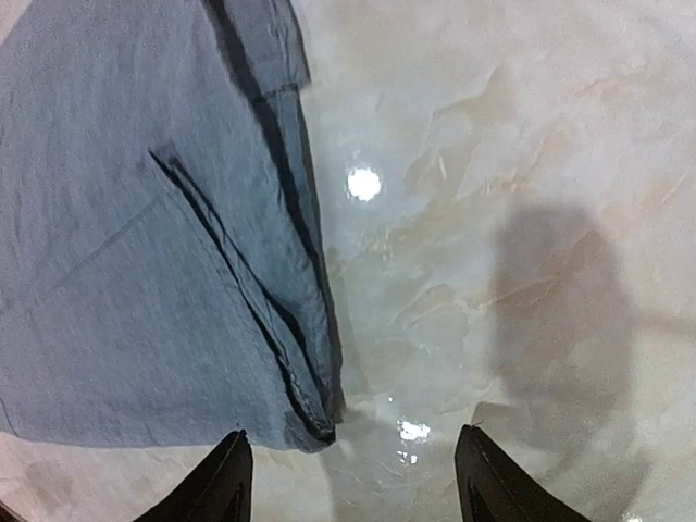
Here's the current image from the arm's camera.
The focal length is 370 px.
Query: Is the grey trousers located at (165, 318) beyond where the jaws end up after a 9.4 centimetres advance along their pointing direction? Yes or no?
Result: no
